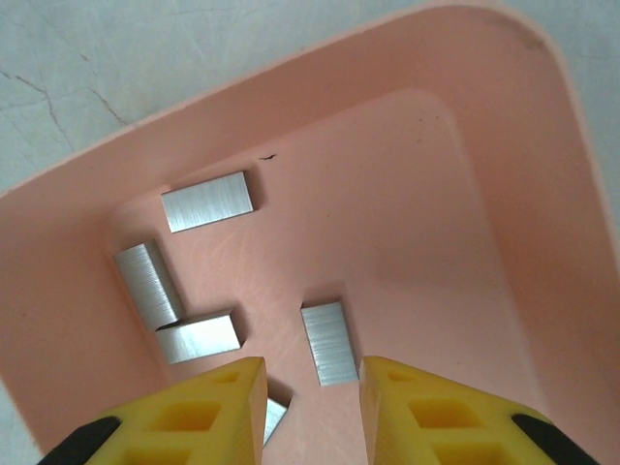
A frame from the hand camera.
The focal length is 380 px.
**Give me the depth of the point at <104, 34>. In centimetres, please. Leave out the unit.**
11.2

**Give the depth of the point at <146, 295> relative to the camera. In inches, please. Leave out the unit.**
4.7

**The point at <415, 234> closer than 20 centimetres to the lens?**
yep

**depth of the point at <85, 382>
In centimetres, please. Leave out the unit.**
10.5

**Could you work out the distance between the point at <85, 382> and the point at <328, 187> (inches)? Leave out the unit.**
3.4

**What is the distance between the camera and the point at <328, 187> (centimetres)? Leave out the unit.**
11.2

